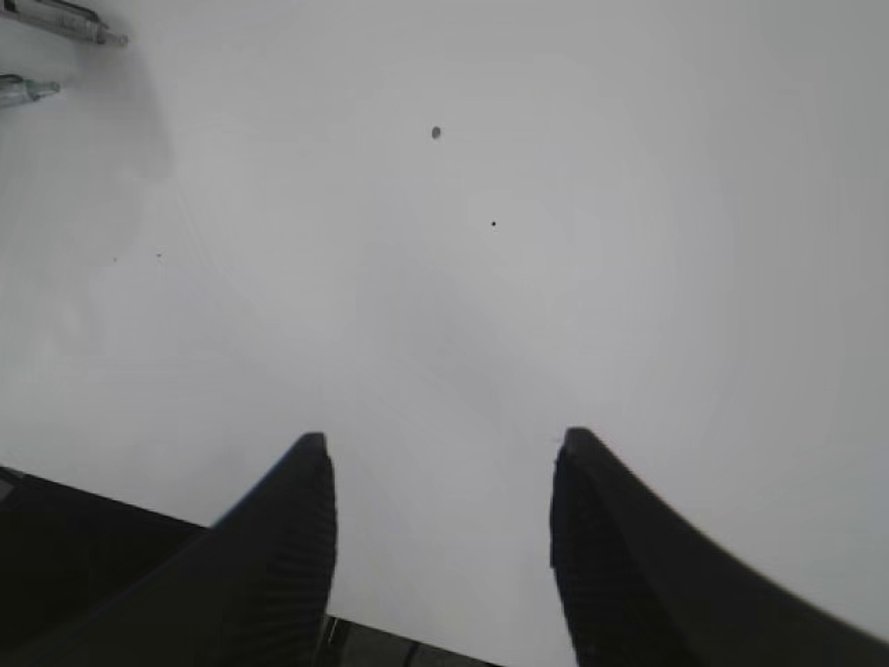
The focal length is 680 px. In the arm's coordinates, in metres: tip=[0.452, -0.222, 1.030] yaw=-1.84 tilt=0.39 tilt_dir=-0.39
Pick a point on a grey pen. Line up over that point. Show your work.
Grey pen: at (17, 91)
Where the gripper would land: (409, 334)
Error right in the image ≈ -0.197 m
Error up in the image ≈ 0.124 m
Image right, in the arm's axes = (cos(yaw), sin(yaw)) = (cos(-1.84), sin(-1.84)) = (-0.266, -0.964)
Image up, in the arm's axes = (-sin(yaw), cos(yaw)) = (0.964, -0.266)
Move = error right × image right + error up × image up = -0.197 × (-0.266, -0.964) + 0.124 × (0.964, -0.266) = (0.172, 0.157) m
Goal = tip + move = (0.452, -0.222) + (0.172, 0.157) = (0.624, -0.065) m
Length of the move = √(0.172² + 0.157²) = 0.233 m
Lined up before moving (within 0.02 m)? 0.233 ≥ 0.02, so no
